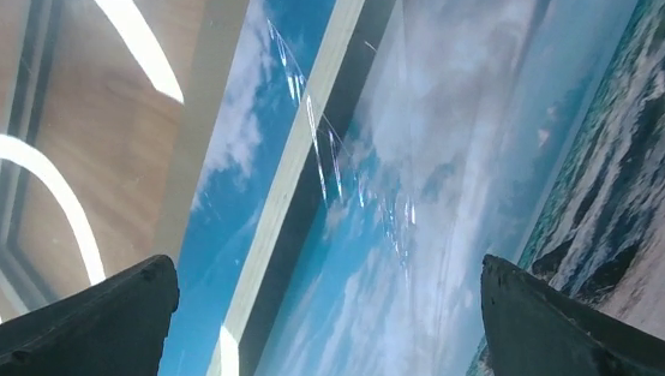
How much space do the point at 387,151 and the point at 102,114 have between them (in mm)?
255

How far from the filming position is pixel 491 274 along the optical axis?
13.3 centimetres

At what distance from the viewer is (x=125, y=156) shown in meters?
0.37

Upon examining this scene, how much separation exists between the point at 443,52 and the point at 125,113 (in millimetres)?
248

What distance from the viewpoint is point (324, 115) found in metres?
0.26

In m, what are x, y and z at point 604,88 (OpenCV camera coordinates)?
(0.096, -0.035, 0.180)

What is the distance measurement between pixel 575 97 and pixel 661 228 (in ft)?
0.18

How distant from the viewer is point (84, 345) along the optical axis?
0.10 m

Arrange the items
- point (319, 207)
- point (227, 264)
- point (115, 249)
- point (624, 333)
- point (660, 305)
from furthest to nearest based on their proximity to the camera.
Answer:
point (115, 249)
point (227, 264)
point (319, 207)
point (660, 305)
point (624, 333)

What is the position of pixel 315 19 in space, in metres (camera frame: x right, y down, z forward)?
(-0.008, -0.083, 0.260)

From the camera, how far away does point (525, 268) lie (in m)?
0.20

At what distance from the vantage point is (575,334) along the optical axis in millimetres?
86

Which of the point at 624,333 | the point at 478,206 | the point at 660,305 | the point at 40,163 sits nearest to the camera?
the point at 624,333

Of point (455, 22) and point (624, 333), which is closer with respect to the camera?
point (624, 333)

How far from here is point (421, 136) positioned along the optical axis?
22.3cm

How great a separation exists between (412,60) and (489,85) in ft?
0.12

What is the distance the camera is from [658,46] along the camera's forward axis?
0.558 ft

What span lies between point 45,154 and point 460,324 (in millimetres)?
392

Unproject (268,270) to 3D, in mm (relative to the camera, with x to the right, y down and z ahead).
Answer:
(-34, 45, 276)

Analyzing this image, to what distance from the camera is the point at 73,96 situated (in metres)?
0.42

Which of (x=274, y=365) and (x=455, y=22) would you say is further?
(x=274, y=365)

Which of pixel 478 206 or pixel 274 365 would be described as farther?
pixel 274 365

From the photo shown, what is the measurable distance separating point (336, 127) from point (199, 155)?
104 mm
